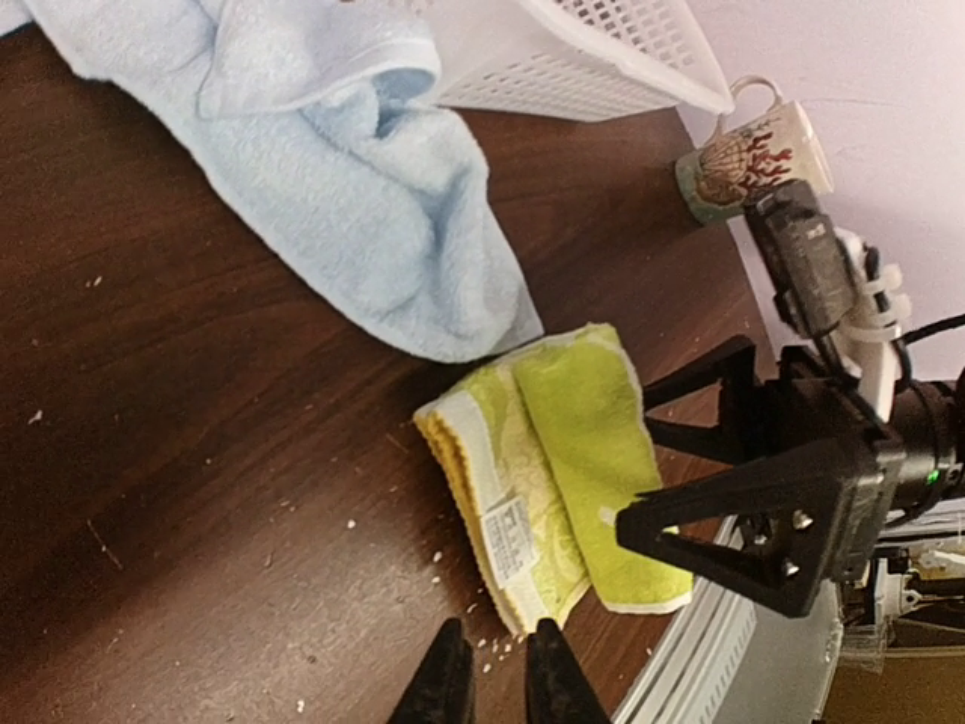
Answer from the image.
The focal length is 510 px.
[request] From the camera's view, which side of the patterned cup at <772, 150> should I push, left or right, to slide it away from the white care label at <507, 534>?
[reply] left
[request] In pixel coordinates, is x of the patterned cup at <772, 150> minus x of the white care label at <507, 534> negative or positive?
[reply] positive
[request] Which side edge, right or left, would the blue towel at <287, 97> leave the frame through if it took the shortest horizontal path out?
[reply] left
